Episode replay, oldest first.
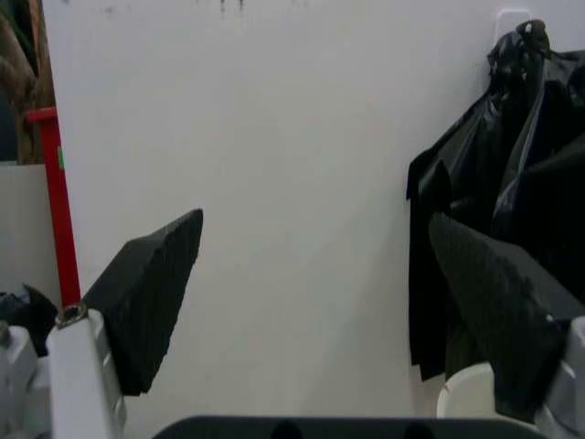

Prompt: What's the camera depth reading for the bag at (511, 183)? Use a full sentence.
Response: The distance from the camera to the bag at (511, 183) is 433 mm.

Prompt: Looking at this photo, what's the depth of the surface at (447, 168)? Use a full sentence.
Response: Measured from the camera, the surface at (447, 168) is 452 mm away.

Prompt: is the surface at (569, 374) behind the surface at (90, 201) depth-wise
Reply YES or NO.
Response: NO

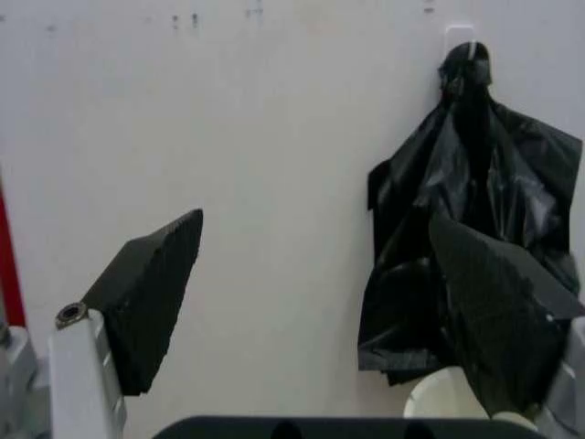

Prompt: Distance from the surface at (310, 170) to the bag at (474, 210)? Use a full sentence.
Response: A string stretched from the bag at (474, 210) to the surface at (310, 170) would measure 262 mm.

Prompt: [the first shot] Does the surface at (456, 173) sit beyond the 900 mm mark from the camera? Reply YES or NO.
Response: NO

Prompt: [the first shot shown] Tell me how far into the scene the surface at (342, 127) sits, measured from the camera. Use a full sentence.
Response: Relative to the camera, the surface at (342, 127) sits at a depth of 499 mm.

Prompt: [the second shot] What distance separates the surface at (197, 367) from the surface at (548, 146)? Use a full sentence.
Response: A straight line from the surface at (197, 367) to the surface at (548, 146) would be 622 mm long.

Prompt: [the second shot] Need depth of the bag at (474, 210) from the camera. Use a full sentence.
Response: The z-distance from the camera to the bag at (474, 210) is 461 mm.

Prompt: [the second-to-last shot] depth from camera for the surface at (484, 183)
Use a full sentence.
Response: In camera coordinates, the surface at (484, 183) has a depth of 447 mm.

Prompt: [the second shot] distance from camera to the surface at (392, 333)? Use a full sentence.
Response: Judging by eye, the surface at (392, 333) is 495 mm from the camera.

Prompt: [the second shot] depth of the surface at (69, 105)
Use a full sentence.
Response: The surface at (69, 105) has a depth from the camera of 472 mm.

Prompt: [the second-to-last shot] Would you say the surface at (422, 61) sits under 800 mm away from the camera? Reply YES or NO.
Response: YES

